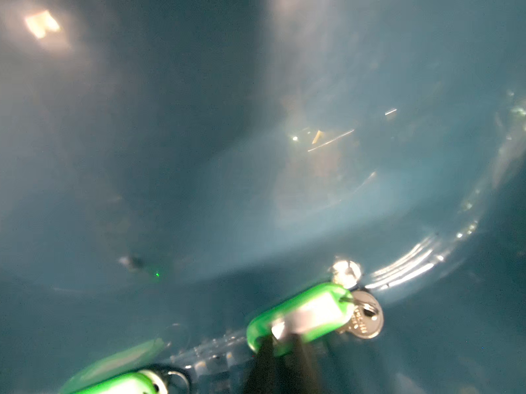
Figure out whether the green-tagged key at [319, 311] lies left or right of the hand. Right.
